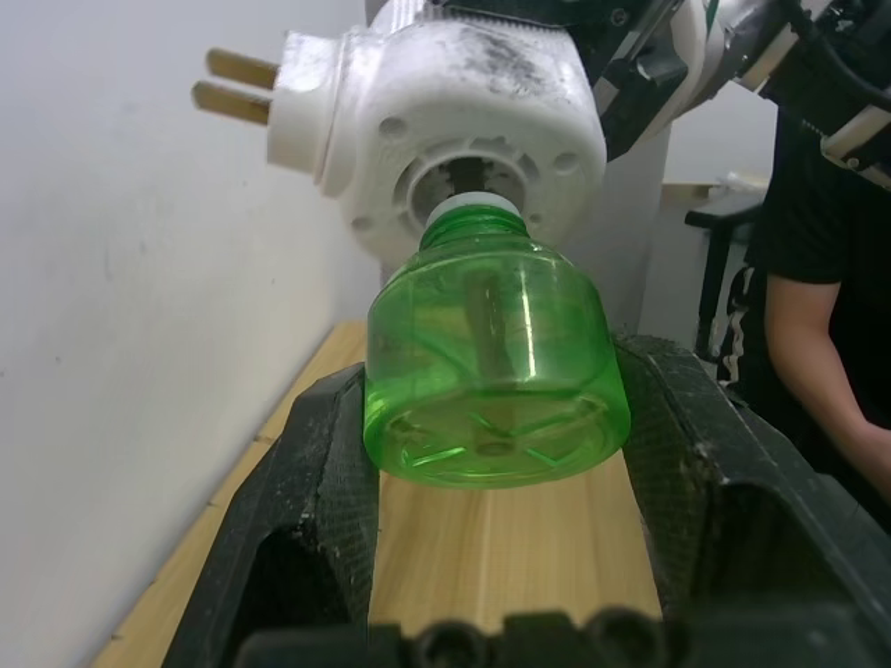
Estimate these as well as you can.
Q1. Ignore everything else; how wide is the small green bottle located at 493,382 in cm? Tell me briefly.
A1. 4.0 centimeters

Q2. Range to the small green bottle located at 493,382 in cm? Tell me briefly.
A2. That's 7.6 centimeters.

